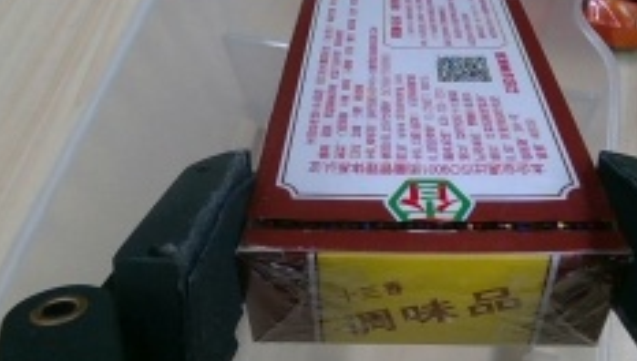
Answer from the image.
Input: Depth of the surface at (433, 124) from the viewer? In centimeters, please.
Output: 10.5 cm
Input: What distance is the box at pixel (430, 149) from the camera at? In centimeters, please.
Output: 9.7 cm
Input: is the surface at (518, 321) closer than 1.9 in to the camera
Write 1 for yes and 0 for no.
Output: 0
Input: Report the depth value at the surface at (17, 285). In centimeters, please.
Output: 14.5 cm
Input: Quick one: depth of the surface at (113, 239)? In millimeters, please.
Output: 177 mm
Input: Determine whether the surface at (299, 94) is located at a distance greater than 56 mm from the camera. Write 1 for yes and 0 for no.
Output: 1
